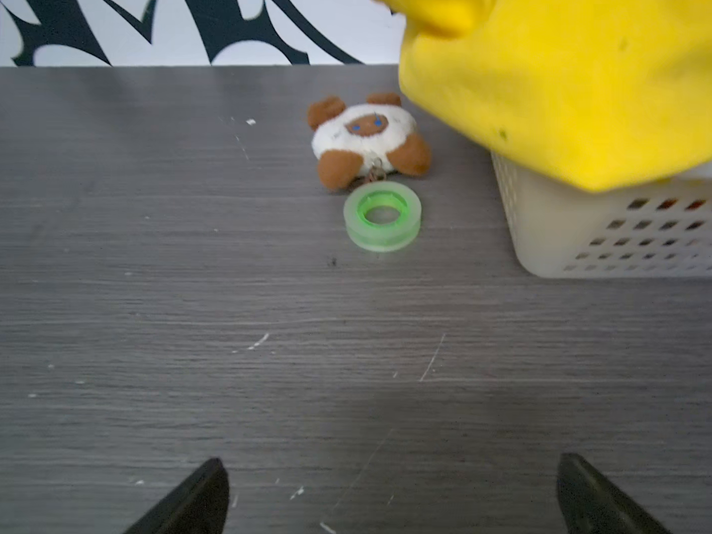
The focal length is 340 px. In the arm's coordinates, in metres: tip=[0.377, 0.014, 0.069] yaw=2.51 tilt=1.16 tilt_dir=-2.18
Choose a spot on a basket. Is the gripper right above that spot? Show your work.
Basket: at (665, 234)
Going straight down, the gripper lands at: (399, 502)
Gap right in the picture: about 0.126 m
Gap up in the picture: about 0.092 m
Picture right, in the arm's axes = (cos(yaw), sin(yaw)) = (cos(2.51), sin(2.51)) = (-0.807, 0.590)
Picture up, in the arm's axes = (-sin(yaw), cos(yaw)) = (-0.590, -0.807)
Move = gap right * picture right + gap up * picture up = 0.126 * (-0.807, 0.590) + 0.092 * (-0.590, -0.807) = (-0.156, 0.000) m
New position = tip + move = (0.377, 0.014) + (-0.156, 0.000) = (0.221, 0.014) m
Length of the move = sqrt((-0.156)^2 + 0.000^2) = 0.156 m
Lined up (within 0.02 m)? 0.156 >= 0.02, so no
